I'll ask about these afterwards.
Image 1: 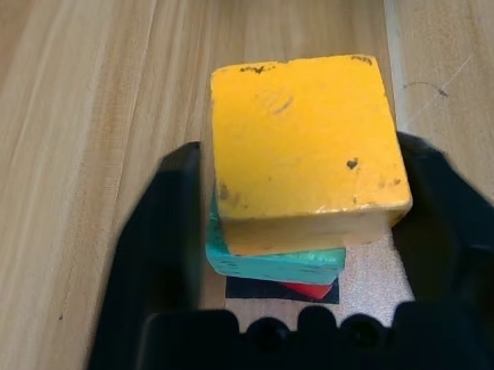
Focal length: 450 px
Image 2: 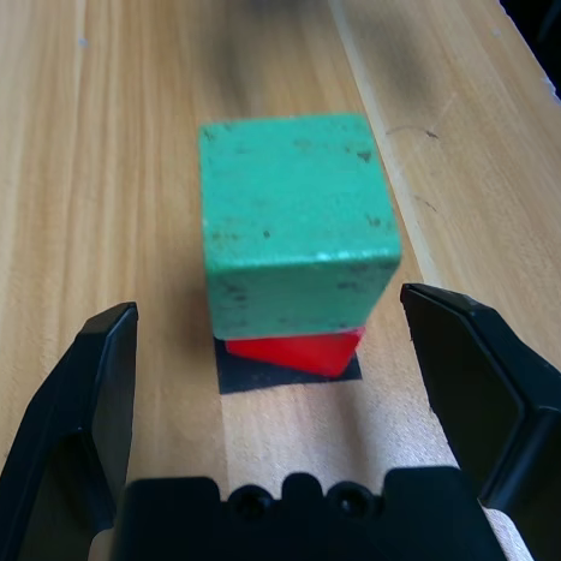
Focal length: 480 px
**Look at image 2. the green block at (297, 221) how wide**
1.6 inches, roughly.

